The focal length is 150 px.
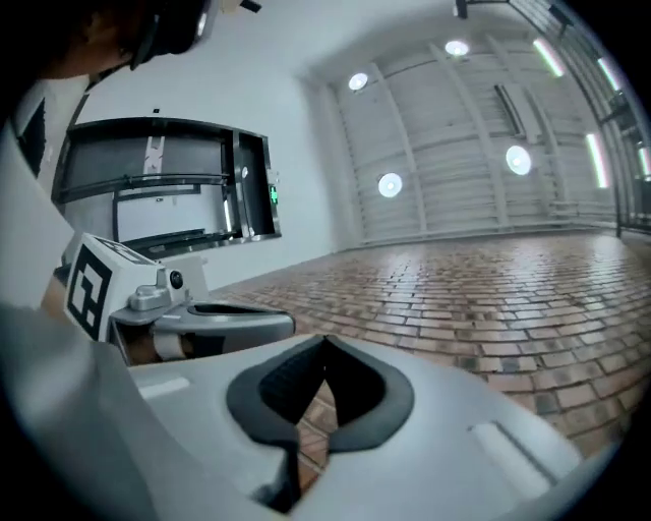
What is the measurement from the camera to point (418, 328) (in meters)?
0.47

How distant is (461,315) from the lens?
0.45m

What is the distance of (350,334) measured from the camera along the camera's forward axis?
1.712 feet

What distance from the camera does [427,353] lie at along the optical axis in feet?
1.13

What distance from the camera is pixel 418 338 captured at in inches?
16.35

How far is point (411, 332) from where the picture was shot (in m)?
0.46

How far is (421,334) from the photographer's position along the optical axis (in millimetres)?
431
